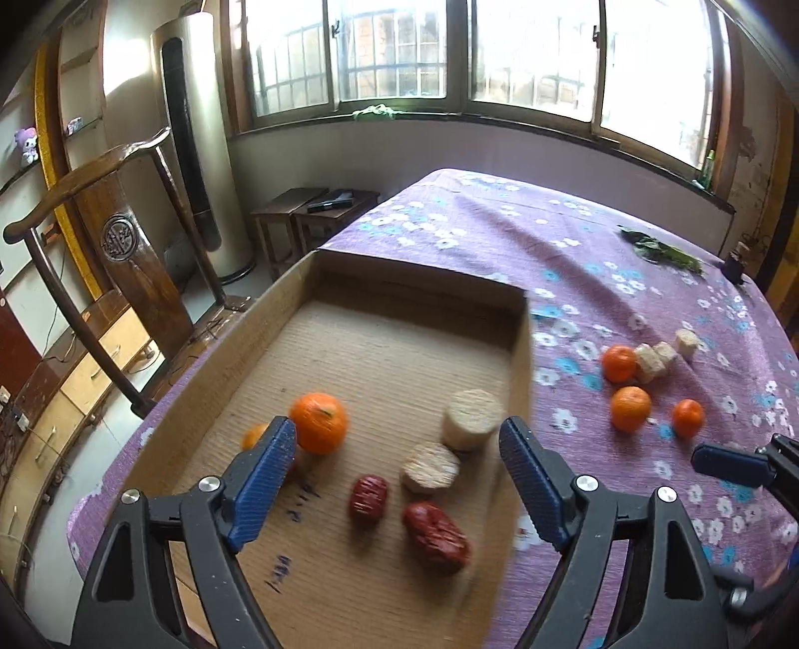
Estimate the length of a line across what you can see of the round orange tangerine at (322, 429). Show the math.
Physical size ≈ 3.8 cm
Endpoints: (310, 392), (331, 454)
Size in the image = √((331 - 310)² + (454 - 392)²) = 65 px
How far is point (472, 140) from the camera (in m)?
1.066
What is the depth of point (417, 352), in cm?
24.3
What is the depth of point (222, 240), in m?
1.539
